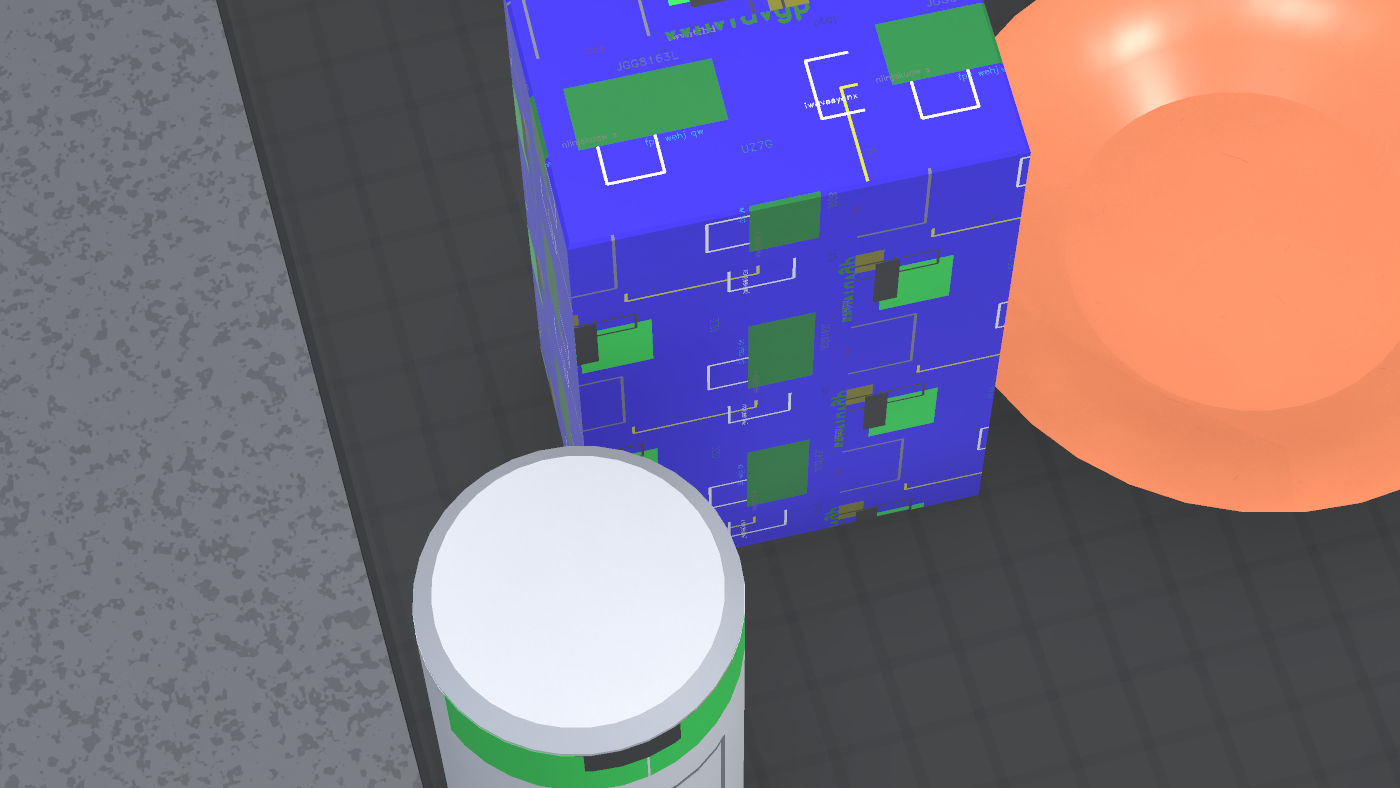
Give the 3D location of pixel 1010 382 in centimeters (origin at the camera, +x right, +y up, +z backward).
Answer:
(7.2, 0.3, -85.1)

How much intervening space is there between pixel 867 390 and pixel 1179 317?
116mm

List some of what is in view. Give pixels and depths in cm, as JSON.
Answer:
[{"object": "can", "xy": [583, 628], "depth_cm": 71.7}]

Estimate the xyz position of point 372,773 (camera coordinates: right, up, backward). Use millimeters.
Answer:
(-133, -154, -1485)

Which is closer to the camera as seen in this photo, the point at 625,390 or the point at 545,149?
the point at 545,149

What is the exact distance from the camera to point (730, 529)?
84.5cm

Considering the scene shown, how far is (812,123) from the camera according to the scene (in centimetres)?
71.3

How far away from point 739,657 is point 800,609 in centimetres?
12.1

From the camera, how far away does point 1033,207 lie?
885mm

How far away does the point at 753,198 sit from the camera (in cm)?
70.6

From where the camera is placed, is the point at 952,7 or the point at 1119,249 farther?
the point at 1119,249

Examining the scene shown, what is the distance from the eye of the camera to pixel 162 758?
1.49 m

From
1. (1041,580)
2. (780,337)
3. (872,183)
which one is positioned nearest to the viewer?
(872,183)

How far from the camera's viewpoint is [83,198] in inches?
62.94

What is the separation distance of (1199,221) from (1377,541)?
9.1 cm

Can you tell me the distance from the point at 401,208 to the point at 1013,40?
0.15m

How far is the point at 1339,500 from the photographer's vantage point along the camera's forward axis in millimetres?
837

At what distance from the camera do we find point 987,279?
2.485 feet
